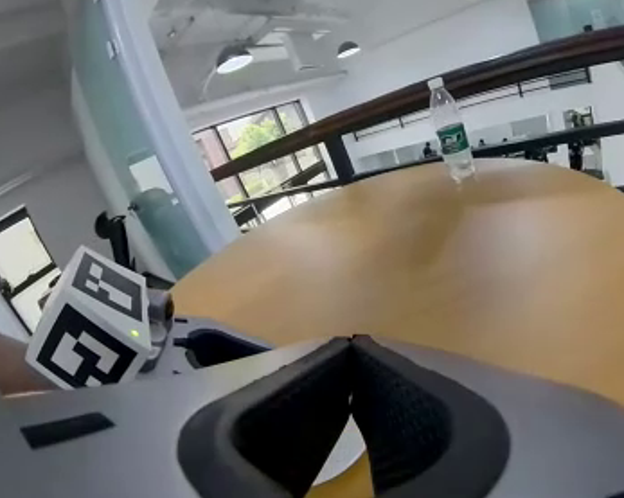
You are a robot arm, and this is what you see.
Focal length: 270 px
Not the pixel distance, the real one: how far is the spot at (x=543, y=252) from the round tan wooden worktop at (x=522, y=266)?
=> 4 cm
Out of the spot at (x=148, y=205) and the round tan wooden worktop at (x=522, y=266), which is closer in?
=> the round tan wooden worktop at (x=522, y=266)
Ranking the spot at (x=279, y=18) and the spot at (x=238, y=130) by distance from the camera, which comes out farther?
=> the spot at (x=238, y=130)
